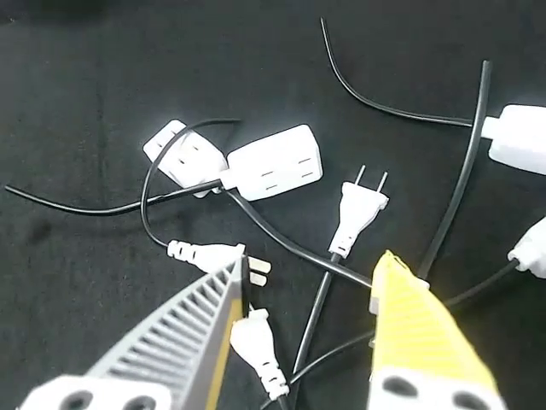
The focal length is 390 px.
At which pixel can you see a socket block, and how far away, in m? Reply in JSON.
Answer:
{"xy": [274, 163], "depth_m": 0.212}

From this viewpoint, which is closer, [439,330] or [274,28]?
[439,330]

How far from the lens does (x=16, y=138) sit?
29.3cm

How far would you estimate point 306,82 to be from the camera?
271 millimetres

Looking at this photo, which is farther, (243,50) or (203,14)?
(203,14)

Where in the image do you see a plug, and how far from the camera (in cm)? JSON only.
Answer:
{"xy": [358, 210], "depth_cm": 20.7}

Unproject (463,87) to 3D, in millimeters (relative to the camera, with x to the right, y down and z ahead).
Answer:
(126, -71, 246)

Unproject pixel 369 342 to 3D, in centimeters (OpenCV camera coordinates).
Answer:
(4.9, 6.6, 18.0)

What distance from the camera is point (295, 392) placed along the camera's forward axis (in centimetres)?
17.7

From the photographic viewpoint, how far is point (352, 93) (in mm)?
254

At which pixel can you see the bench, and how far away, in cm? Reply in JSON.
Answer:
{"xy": [77, 77], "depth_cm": 31.6}

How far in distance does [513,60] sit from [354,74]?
0.326 feet

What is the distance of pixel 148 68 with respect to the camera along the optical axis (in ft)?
1.007

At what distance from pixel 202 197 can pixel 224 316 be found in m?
0.147

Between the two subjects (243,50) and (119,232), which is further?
(243,50)

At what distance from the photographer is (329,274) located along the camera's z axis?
200mm

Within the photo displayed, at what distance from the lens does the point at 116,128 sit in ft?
0.922

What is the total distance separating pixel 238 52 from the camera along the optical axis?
0.979 ft

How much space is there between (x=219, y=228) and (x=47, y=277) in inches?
4.21

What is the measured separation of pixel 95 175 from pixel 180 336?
0.674ft
